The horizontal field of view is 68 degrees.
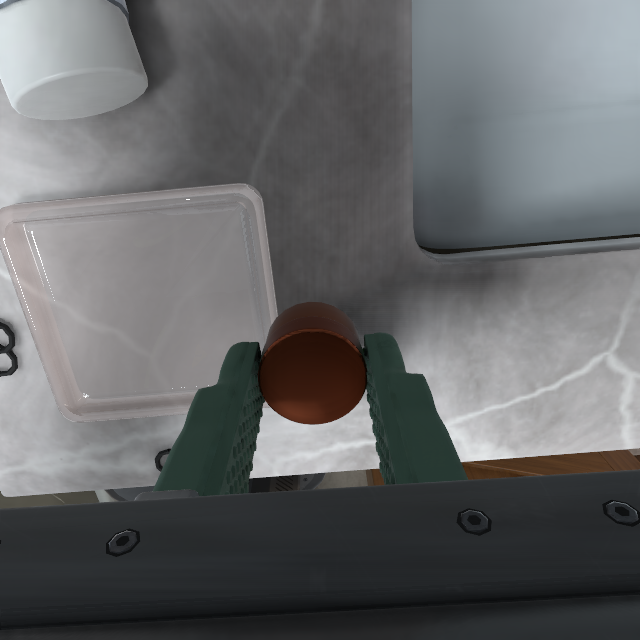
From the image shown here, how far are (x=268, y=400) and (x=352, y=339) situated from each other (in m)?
0.034

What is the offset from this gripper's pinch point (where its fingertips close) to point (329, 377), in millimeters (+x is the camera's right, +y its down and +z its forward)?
(5, 3, -15)

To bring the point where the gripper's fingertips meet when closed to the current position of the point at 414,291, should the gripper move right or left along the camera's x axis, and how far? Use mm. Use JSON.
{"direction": "right", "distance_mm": 42}

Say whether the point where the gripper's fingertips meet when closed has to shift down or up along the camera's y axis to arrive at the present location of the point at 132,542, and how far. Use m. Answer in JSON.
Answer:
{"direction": "down", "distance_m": 0.017}

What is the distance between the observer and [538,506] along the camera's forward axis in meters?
0.068

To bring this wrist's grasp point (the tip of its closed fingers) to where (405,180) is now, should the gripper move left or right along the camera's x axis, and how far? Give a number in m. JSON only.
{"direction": "right", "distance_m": 0.035}

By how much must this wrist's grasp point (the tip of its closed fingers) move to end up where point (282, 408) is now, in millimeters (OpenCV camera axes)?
(-10, 14, -11)

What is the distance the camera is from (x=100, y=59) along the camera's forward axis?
12.9 centimetres

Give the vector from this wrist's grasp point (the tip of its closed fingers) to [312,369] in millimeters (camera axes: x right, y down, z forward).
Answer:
(0, 1, -16)

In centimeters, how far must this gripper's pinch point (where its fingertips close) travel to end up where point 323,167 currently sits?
7.5

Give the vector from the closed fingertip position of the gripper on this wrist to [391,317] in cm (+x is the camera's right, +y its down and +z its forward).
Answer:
(3.3, -1.6, 4.0)

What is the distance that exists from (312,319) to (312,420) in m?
0.034

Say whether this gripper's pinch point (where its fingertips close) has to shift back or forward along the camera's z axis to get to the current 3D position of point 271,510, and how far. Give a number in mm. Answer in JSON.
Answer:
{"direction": "back", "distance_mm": 92}

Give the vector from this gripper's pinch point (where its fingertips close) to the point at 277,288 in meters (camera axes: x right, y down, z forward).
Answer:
(-0.016, -0.028, 0.034)

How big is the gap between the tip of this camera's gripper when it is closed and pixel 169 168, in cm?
9.2

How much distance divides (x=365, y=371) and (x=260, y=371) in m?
0.033

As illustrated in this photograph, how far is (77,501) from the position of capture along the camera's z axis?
1124 millimetres

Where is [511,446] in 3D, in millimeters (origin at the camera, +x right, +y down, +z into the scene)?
(95, 63, 232)

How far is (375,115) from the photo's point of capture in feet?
0.563

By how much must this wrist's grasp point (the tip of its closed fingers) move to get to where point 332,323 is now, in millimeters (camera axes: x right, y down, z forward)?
(6, -14, -14)
